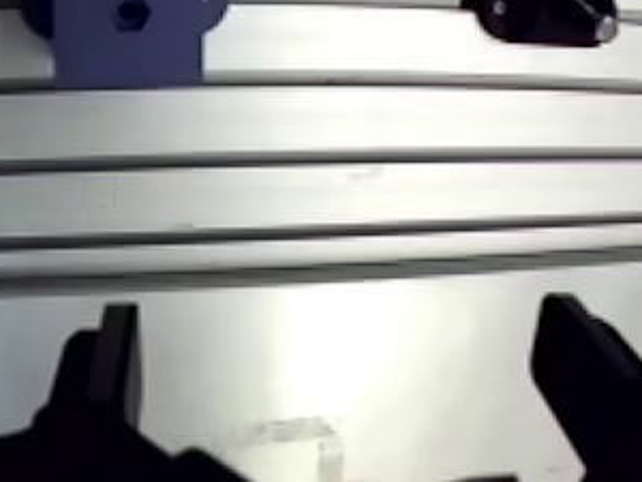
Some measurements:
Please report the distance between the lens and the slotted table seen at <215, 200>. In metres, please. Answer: 0.506 m or so.
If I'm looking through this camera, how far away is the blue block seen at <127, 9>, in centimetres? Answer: I'd estimate 38.8 cm.
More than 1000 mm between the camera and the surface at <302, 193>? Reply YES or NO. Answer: NO
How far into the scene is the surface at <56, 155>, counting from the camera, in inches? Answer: About 18.4 in from the camera.
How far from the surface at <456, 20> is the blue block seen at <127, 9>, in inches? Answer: roughly 8.5 in
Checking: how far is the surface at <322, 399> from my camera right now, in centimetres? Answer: It's roughly 57.8 cm from the lens.
